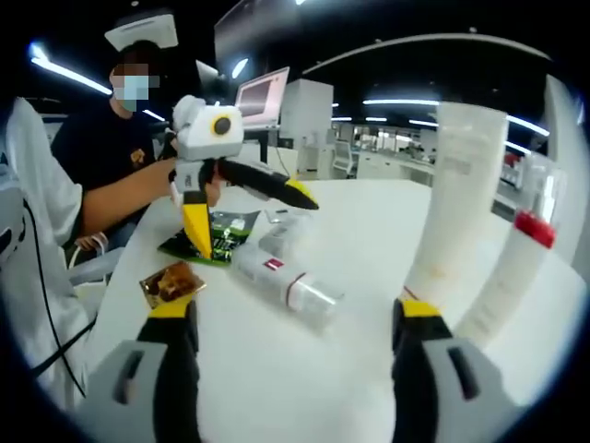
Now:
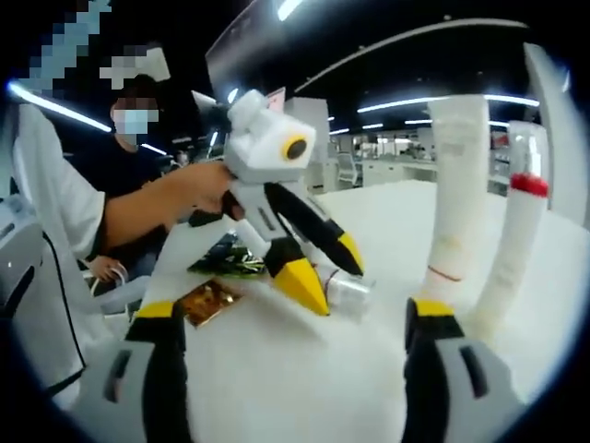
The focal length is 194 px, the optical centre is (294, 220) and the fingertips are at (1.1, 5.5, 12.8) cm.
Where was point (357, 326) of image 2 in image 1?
[317, 338]
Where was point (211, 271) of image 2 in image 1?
[181, 253]
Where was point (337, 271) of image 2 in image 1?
[304, 275]
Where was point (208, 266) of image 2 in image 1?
[178, 246]
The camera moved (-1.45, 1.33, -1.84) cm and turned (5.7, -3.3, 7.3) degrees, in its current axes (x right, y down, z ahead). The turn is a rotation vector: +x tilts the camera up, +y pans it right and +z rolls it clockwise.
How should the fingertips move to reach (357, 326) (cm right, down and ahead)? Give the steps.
In image 1: (317, 338)
Lens distortion: significant, but it mostly cancels in the depth
With the camera's turn undone = (317, 338) rotated by (-5.7, 3.3, -7.3) degrees = (348, 363)
Disparity in y = 363 - 326 = 37 px
Pixels from centre = 363 - 220 = 143 px
Depth = (focal length * move down - pixels from centre * move ahead) / disparity = (194 * 1.33 - 143 * (-1.84)) / 37 = (258.02 - (-263.12)) / 37 = 521.14 / 37 = 14.1 cm
Right of the camera ~ 5.3 cm
Down from the camera ~ 9.0 cm
From the fingertips = (right, down, depth) - fingertips = (5.3, 9.0, 14.1) - (1.1, 5.5, 12.8) = (4.2, 3.5, 1.3) cm
Would closing now pinch that exact spot? no
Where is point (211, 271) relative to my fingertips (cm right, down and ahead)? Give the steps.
In image 1: (181, 253)
Lens distortion: too large to triangulate
Depth ~ 24.0 cm
Right of the camera ~ -11.2 cm
Down from the camera ~ 7.0 cm
From the fingertips = (right, down, depth) - fingertips = (-11.2, 7.0, 24.0) - (1.1, 5.5, 12.8) = (-12.3, 1.5, 11.2) cm
Would closing now pinch that exact spot? no
